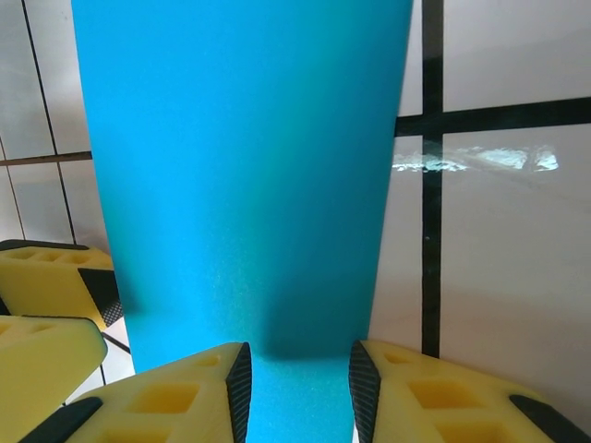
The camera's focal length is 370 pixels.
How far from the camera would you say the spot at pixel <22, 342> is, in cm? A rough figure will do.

10

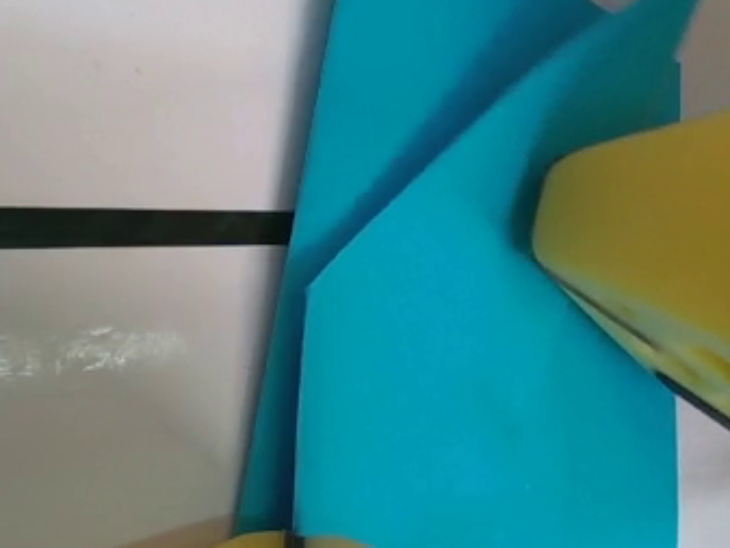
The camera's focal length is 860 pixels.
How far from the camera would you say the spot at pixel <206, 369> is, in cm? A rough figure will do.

9

